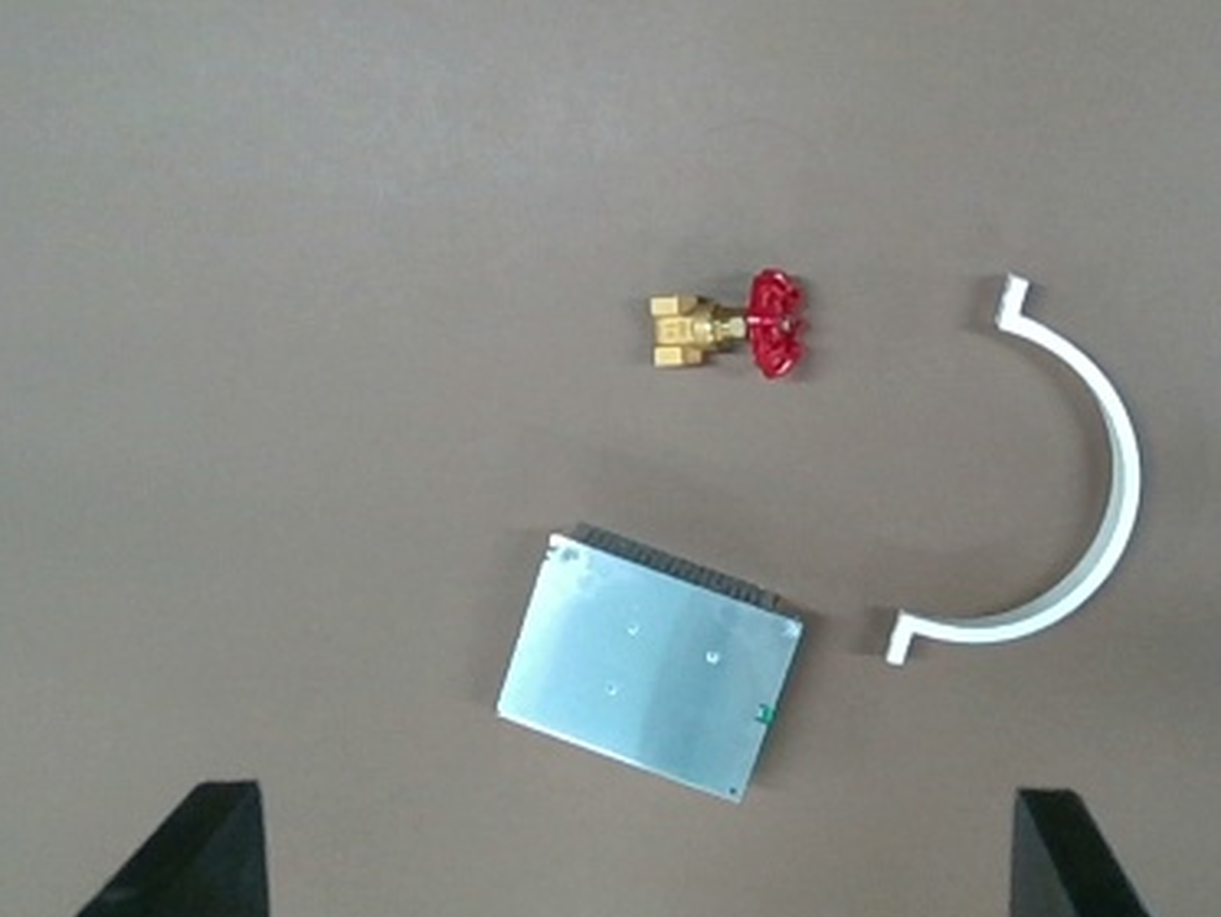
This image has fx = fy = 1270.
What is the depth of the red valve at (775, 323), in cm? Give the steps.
Real span ≈ 5.1 cm
Opposite edges: (775, 270), (775, 378)
Span in pixels = 378 − 270 = 108 px
Distance from the camera = focal length × real span ÷ span in pixels = 1270 × 5.1 ÷ 108 = 60.0 cm
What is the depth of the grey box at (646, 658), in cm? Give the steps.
Real span ≈ 13.1 cm
Opposite edges: (527, 614), (778, 707)
Span in pixels = √((778 − 527)² + (707 − 614)²) = 268 px
Distance from the camera = focal length × real span ÷ span in pixels = 1270 × 13.1 ÷ 268 = 62.1 cm
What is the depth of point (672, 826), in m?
0.667
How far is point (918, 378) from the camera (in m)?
0.631
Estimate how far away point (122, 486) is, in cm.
68.0
